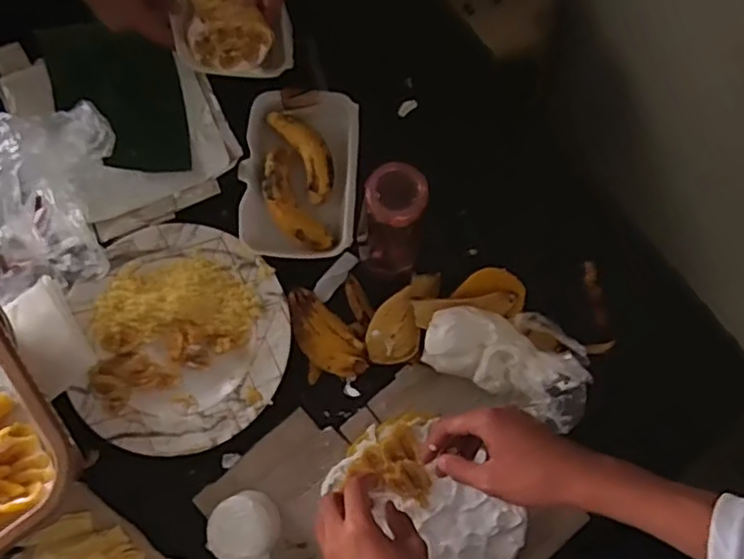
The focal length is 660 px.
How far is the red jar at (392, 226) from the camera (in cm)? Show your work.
Edges: (401, 162), (383, 276)
Actual size: about 10.5 cm
Apparent size = sqrt((401 - 383)^2 + (276 - 162)^2) = 115 px
Depth = focal length * actual size / apparent size = 660 * 10.5 / 115 = 60.3 cm
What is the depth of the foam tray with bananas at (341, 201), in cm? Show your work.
Edges: (298, 94), (298, 258)
Actual size: about 17.2 cm
Apparent size = 258 - 94 = 164 px
Depth = focal length * actual size / apparent size = 660 * 17.2 / 164 = 69.2 cm
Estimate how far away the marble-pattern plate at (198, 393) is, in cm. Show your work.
Edges: (178, 222), (178, 456)
Actual size: about 23.2 cm
Apparent size = 456 - 222 = 234 px
Depth = focal length * actual size / apparent size = 660 * 23.2 / 234 = 65.4 cm
